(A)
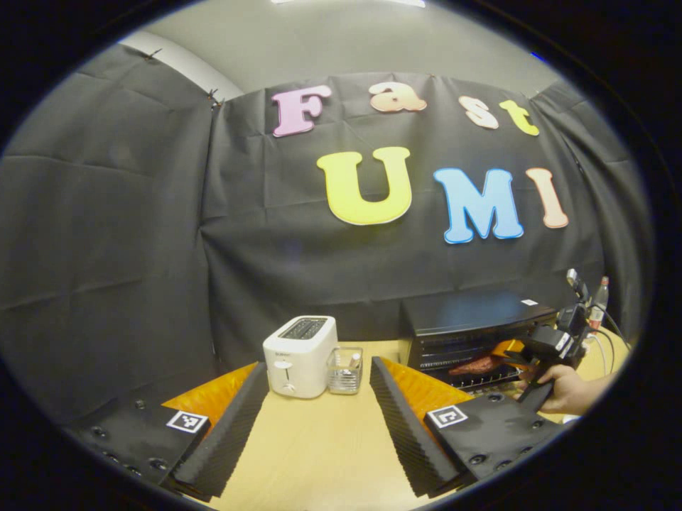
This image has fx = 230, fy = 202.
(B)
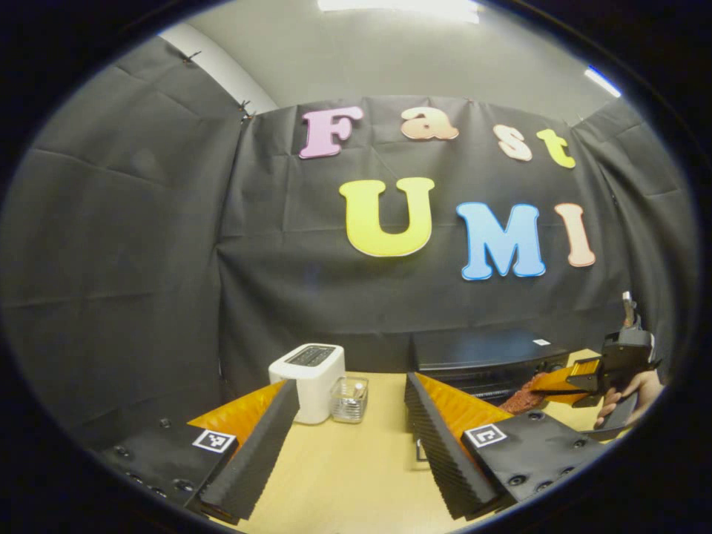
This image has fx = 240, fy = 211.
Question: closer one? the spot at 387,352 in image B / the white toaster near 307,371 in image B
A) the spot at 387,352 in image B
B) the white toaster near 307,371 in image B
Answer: B

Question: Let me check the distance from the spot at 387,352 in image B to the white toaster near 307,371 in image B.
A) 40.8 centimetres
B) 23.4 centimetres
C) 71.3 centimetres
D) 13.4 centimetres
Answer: A

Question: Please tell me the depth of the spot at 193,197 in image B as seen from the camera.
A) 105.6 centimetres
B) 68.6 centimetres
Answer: B

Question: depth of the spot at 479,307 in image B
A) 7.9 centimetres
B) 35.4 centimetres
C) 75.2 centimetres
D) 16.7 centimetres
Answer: C

